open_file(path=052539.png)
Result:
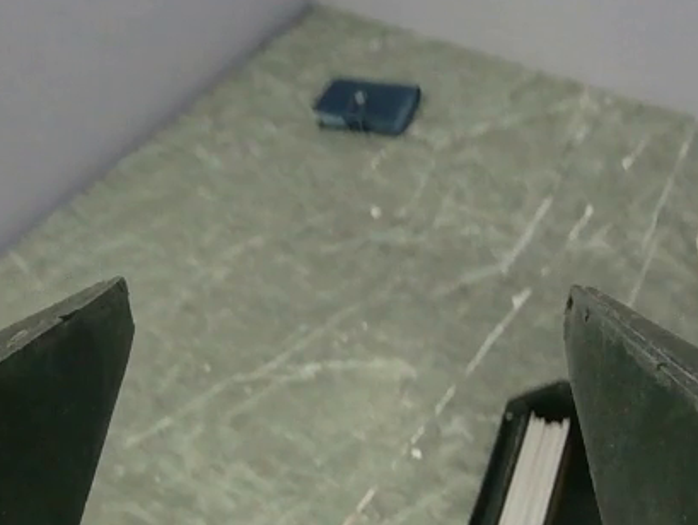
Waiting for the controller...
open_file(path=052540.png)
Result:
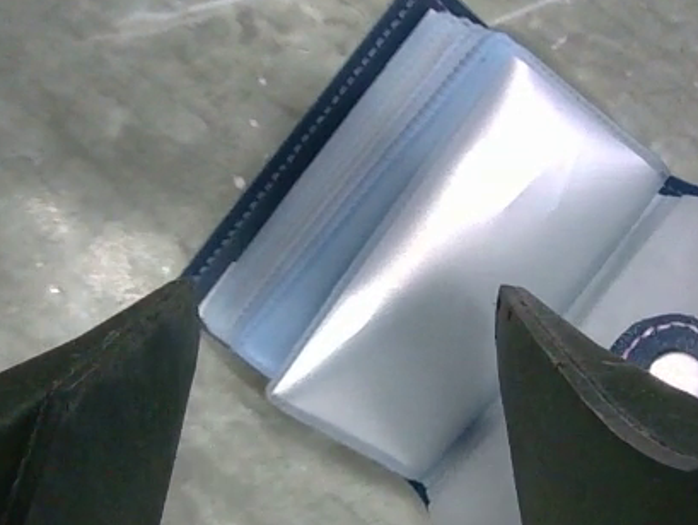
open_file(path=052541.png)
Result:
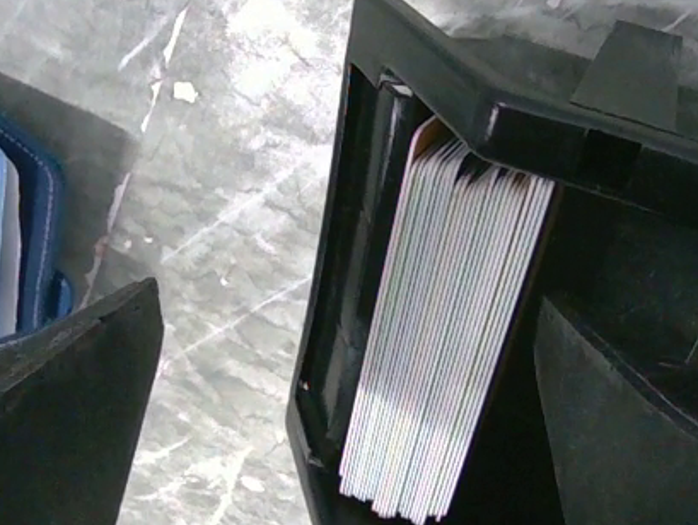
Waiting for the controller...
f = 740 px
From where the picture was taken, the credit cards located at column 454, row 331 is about 13.9 centimeters away.
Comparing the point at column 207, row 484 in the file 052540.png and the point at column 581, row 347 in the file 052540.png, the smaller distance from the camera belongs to the point at column 581, row 347 in the file 052540.png.
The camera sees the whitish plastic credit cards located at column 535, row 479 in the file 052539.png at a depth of 48.4 centimeters.
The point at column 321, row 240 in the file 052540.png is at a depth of 17.1 centimeters.
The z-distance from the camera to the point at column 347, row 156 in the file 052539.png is 80.3 centimeters.
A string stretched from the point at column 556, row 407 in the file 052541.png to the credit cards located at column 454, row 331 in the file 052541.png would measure 2.3 centimeters.
